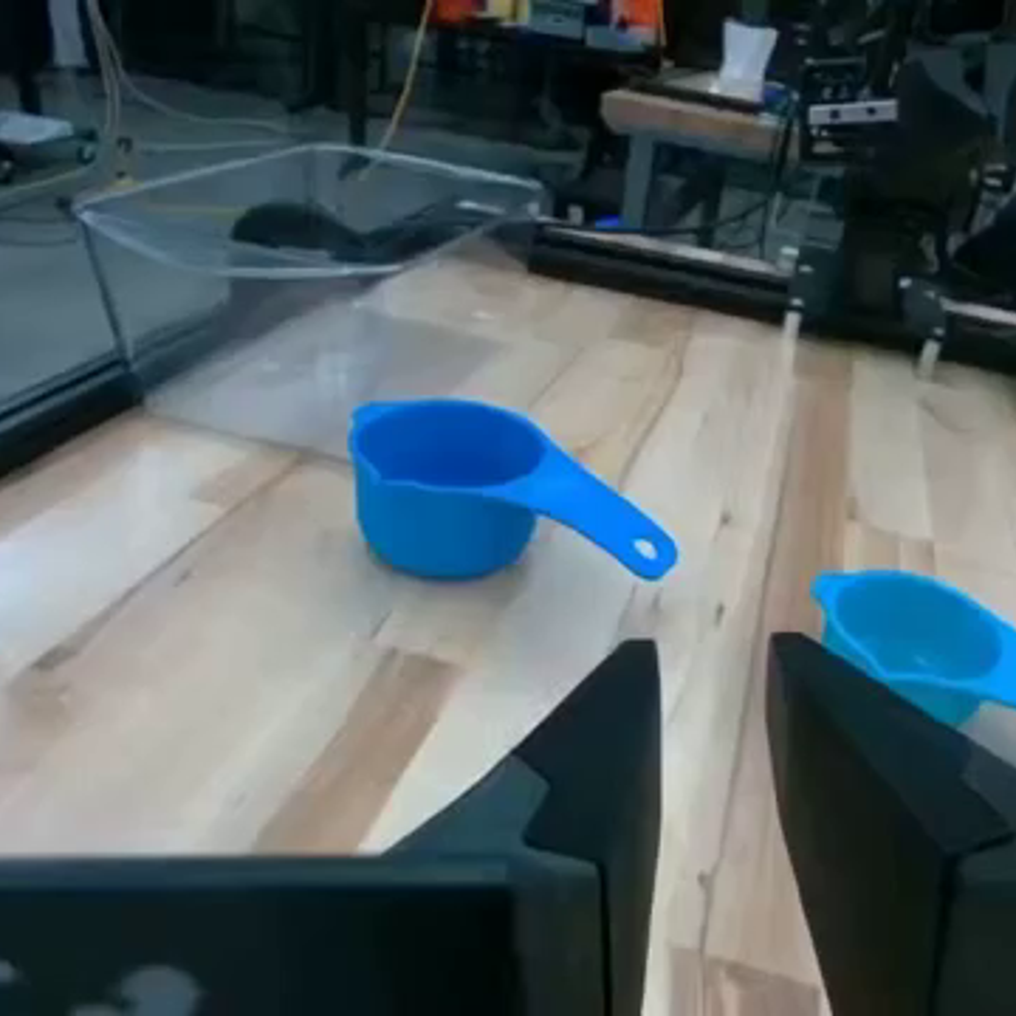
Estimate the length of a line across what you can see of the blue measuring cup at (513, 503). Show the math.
True span ≈ 6.6 cm
Edges: (513, 413), (513, 563)
Span in the image = 563 - 413 = 150 px
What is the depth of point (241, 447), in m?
0.435
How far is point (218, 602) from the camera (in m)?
0.338
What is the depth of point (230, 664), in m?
0.311
